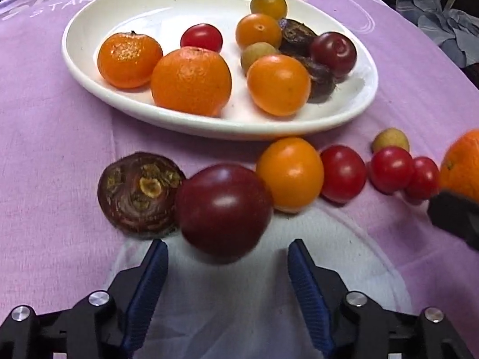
Operator: What's the dark brown round fruit at (224, 205)'s width? In cm, please.
Robot: 3.8
Operator: How far from the brown wrinkled fruit at (137, 188) is the white plate at (159, 8)? In cm, please.
Robot: 21.8
Operator: Order the dark brown round fruit at (224, 205) and the white plate at (159, 8) by distance to the camera: which is closest?
Robot: dark brown round fruit
